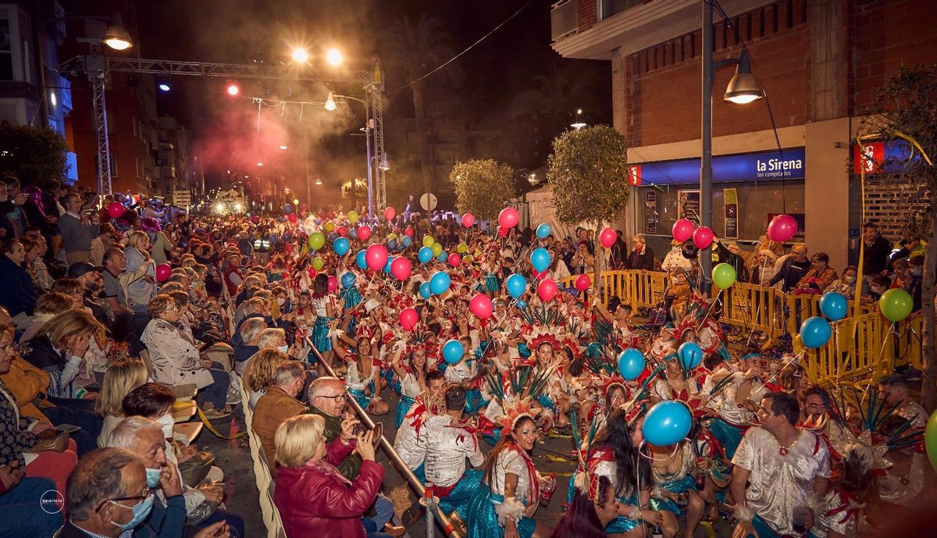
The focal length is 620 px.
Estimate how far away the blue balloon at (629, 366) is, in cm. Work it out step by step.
Endpoints: (631, 348), (631, 380)
Actual size ≈ 32.1 cm
Size in the image = 380 − 348 = 32 px
Distance = focal length × actual size ÷ size in the image = 620 × 32.1 ÷ 32 = 621.9 cm
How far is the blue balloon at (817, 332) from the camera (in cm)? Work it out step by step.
Endpoints: (815, 316), (815, 348)
Actual size ≈ 31.7 cm
Size in the image = 348 − 316 = 32 px
Distance = focal length × actual size ÷ size in the image = 620 × 31.7 ÷ 32 = 614.2 cm
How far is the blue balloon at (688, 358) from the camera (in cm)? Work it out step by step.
Endpoints: (689, 342), (689, 370)
Actual size ≈ 29.7 cm
Size in the image = 370 − 342 = 28 px
Distance = focal length × actual size ÷ size in the image = 620 × 29.7 ÷ 28 = 657.6 cm
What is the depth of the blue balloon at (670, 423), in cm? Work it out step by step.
Endpoints: (642, 423), (692, 423)
Actual size ≈ 32.0 cm
Size in the image = 692 − 642 = 50 px
Distance = focal length × actual size ÷ size in the image = 620 × 32.0 ÷ 50 = 396.8 cm
